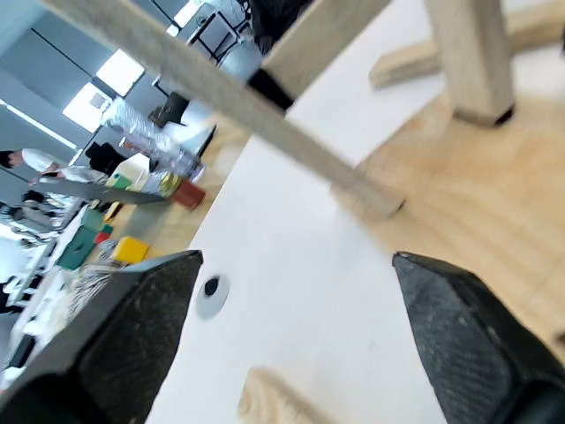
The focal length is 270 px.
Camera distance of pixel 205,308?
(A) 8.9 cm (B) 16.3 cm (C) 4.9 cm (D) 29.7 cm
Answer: (D) 29.7 cm
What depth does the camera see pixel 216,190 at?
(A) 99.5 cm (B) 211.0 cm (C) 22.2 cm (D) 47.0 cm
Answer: (D) 47.0 cm
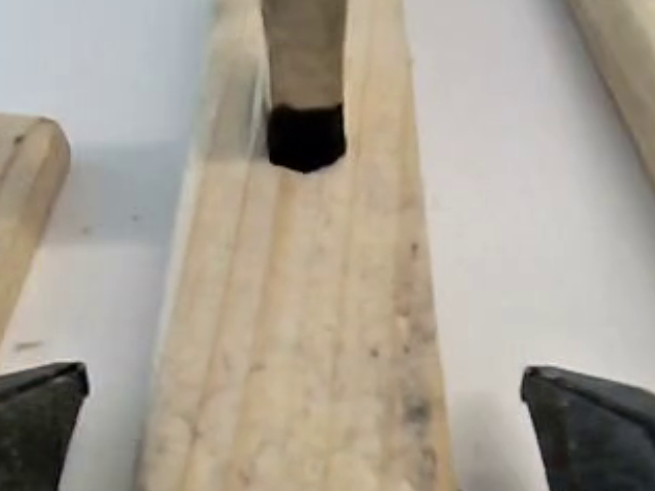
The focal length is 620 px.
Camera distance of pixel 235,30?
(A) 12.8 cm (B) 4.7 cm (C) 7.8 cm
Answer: (A) 12.8 cm
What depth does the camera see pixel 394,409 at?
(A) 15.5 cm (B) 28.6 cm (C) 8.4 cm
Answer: (C) 8.4 cm
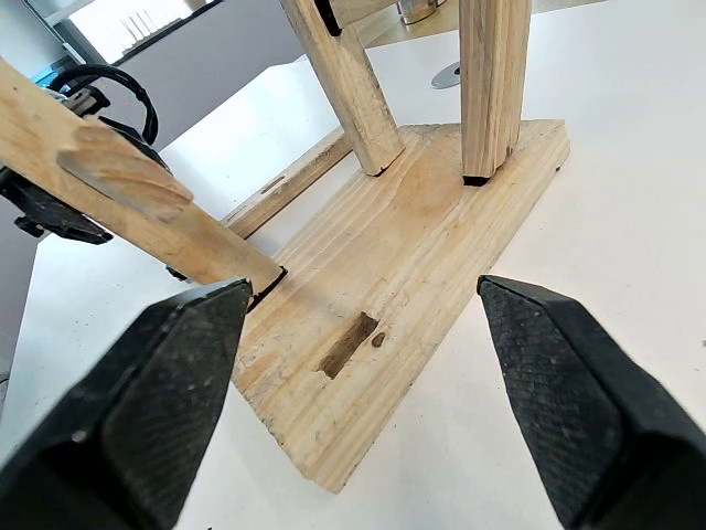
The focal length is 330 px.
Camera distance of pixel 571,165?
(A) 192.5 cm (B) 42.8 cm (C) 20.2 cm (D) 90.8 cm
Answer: (C) 20.2 cm
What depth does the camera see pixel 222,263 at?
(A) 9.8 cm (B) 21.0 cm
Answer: (B) 21.0 cm
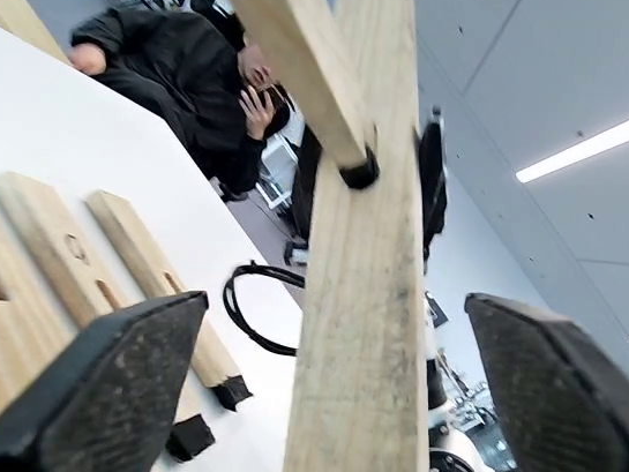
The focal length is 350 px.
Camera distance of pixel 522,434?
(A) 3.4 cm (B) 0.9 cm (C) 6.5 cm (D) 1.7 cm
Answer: (C) 6.5 cm
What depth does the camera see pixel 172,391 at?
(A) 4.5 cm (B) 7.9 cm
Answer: (B) 7.9 cm
